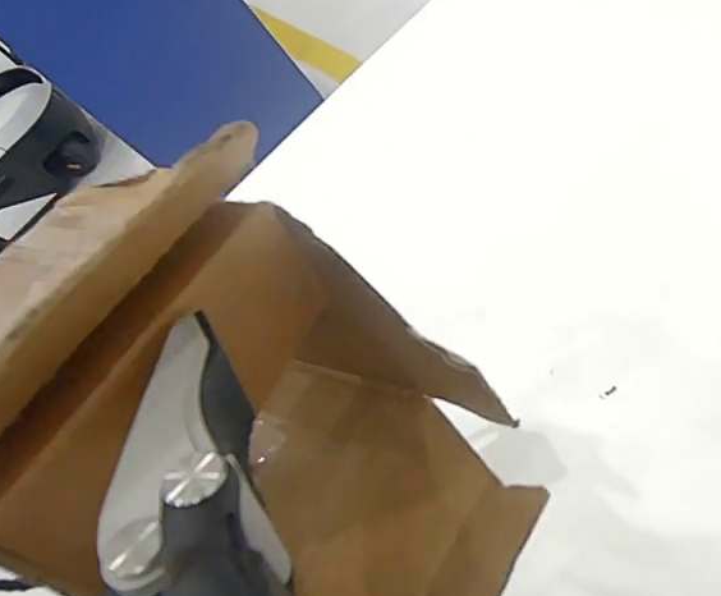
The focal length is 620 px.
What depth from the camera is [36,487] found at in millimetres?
118

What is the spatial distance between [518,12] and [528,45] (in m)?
0.06

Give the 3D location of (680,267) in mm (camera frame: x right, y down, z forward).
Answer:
(222, -21, 386)

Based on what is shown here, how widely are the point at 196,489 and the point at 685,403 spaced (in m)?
0.34

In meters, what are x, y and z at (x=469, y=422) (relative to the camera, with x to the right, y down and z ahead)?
(0.079, 0.084, 0.416)

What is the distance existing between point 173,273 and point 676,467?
31.2 cm

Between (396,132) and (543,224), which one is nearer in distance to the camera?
(543,224)

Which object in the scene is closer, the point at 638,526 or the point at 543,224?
the point at 638,526

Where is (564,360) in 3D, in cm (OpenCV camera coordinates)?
(14.2, 4.2, 40.1)

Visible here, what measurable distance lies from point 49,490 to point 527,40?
59.4cm

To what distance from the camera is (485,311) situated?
0.45m

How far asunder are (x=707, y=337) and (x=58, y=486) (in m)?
0.36

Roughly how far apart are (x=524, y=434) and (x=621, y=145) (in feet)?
0.81

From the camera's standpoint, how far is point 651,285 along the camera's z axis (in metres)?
0.39

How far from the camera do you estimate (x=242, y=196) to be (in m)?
0.69

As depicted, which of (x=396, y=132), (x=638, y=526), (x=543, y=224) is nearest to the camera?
(x=638, y=526)

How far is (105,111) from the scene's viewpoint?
136.1 cm

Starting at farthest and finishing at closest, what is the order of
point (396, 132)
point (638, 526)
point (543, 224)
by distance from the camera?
point (396, 132) → point (543, 224) → point (638, 526)

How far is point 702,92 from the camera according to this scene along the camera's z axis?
446 mm

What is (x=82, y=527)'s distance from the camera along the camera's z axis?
0.13 m

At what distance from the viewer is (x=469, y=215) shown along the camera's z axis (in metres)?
0.51

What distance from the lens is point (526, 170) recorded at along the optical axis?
501mm
